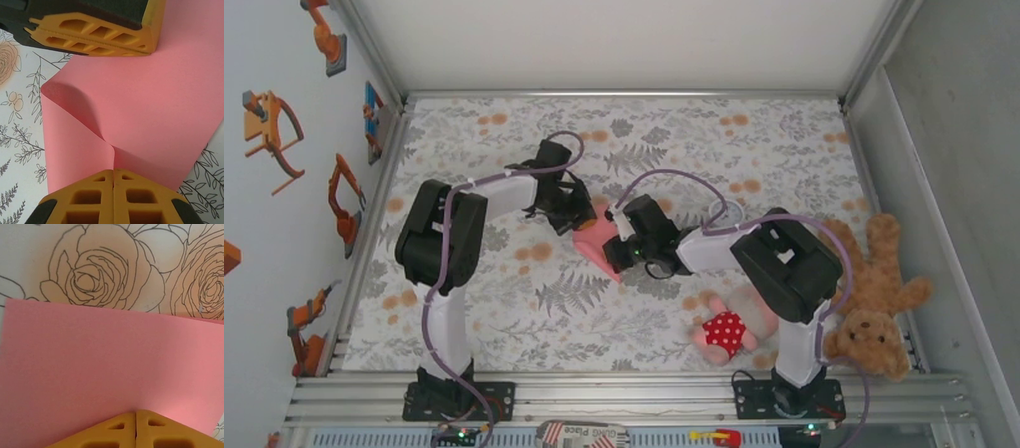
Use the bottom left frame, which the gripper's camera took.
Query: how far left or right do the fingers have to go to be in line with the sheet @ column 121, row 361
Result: 0.005 m left, roughly.
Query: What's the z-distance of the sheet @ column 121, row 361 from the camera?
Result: About 0.075 m.
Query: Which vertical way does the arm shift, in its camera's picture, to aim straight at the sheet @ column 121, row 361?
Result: I'd say up.
